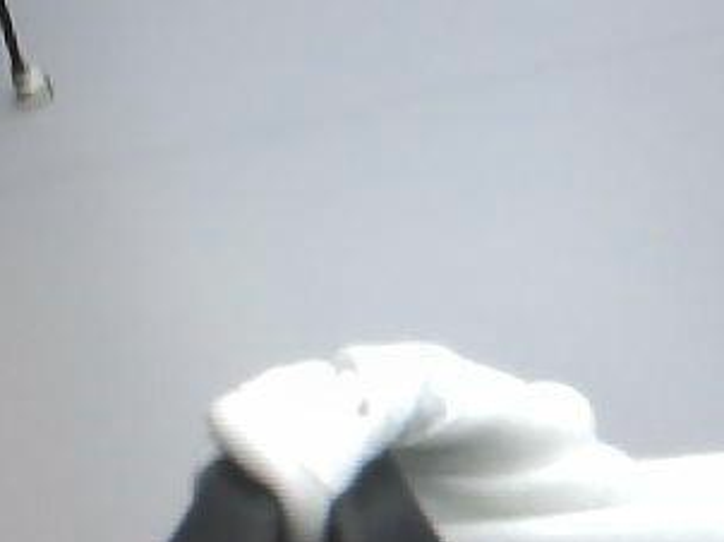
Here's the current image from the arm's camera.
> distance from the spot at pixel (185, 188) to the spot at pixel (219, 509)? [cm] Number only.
191.7
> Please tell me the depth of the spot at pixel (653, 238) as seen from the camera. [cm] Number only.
179.4
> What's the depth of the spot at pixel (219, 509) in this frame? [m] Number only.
0.099
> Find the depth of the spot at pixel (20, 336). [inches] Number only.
68.5
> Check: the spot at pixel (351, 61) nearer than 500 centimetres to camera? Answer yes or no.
Yes.
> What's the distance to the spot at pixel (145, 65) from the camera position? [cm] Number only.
230.5
